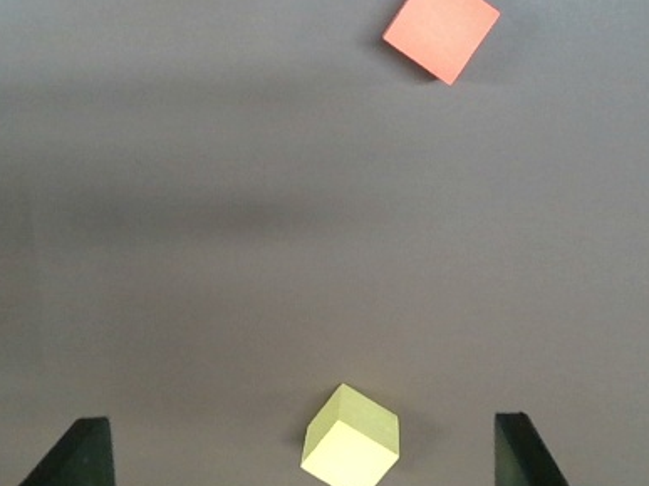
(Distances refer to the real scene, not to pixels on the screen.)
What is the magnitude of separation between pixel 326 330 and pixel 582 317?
22.9 cm

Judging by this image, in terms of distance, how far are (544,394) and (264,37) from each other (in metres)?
0.406

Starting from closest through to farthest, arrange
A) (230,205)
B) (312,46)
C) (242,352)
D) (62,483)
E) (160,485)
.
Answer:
1. (62,483)
2. (312,46)
3. (230,205)
4. (242,352)
5. (160,485)

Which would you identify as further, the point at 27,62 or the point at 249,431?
the point at 249,431

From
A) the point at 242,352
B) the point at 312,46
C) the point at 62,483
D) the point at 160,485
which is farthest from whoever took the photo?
the point at 160,485

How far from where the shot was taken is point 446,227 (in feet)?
1.824

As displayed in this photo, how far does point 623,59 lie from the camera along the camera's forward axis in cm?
49.7

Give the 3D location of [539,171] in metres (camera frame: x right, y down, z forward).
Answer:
(0.180, -0.060, 0.534)

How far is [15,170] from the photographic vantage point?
0.568 meters

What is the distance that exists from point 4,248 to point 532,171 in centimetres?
47.1

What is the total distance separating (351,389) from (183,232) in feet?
0.692

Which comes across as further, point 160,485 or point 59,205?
point 160,485

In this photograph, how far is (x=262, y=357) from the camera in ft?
2.007

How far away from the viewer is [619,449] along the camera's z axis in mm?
617

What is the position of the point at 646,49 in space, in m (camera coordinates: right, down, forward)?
(0.256, -0.154, 0.493)

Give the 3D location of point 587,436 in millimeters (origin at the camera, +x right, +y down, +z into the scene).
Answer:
(248, 181, 615)

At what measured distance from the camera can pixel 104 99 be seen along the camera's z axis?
54.1 cm

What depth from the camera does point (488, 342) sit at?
590 millimetres

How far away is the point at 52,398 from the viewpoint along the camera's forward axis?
0.645 m

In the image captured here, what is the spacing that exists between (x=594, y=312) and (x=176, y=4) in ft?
1.453

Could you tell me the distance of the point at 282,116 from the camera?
0.534m

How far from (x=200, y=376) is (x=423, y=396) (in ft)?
0.685
